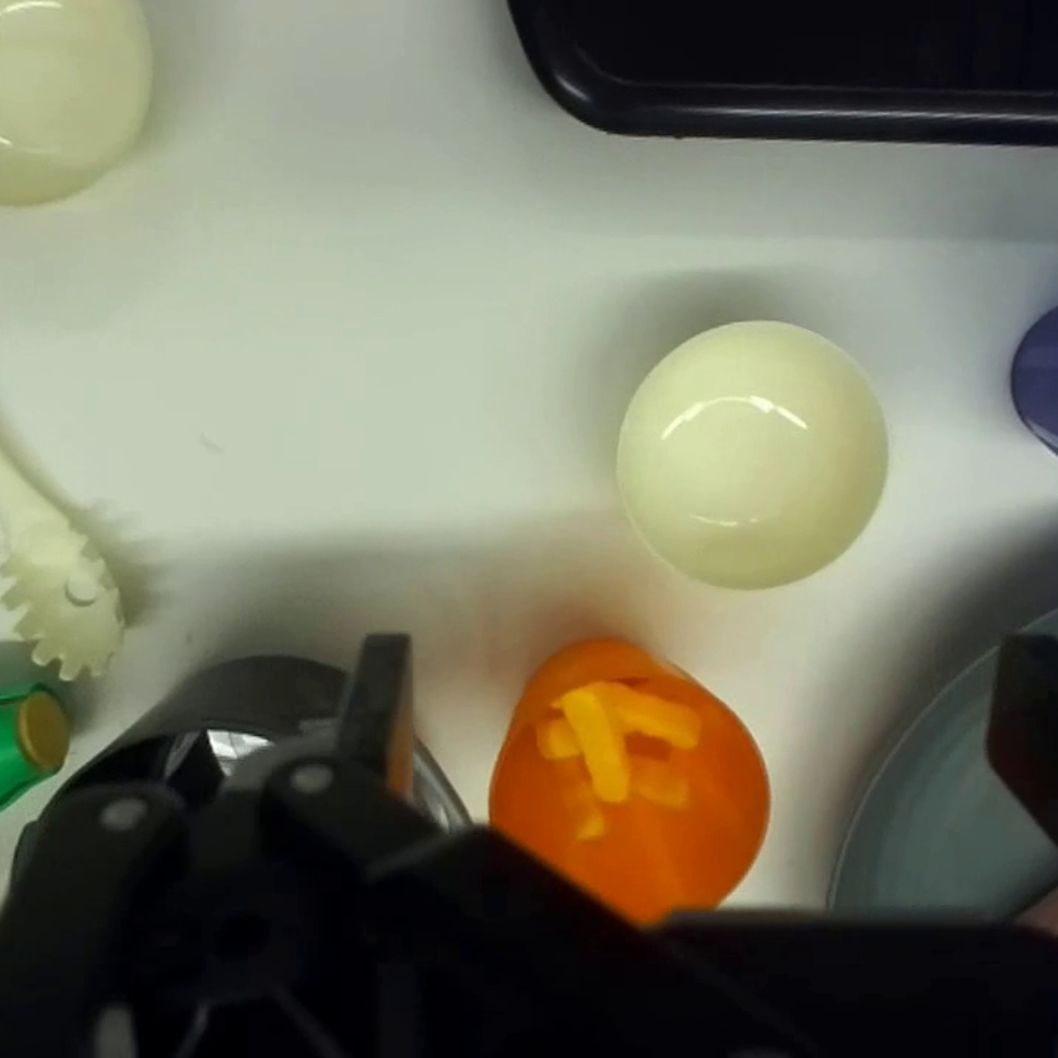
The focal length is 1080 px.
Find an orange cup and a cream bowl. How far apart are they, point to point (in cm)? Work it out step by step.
Orange cup: pixel (682, 853), depth ≈ 30.3 cm
Cream bowl: pixel (753, 456), depth ≈ 34.2 cm
Gap across the image ≈ 11.8 cm
Depth gap = 34.2 − 30.3 = 3.9 cm
Total distance = √(gap across the image² + depth gap²) = √(11.8² + 3.9²) = 12.4 cm
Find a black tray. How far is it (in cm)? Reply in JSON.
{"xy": [910, 118], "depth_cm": 30.5}
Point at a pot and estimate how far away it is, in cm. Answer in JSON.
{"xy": [249, 688], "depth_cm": 32.1}
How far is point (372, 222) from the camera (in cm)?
34.1
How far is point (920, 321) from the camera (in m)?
0.346
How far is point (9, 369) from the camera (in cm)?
35.2
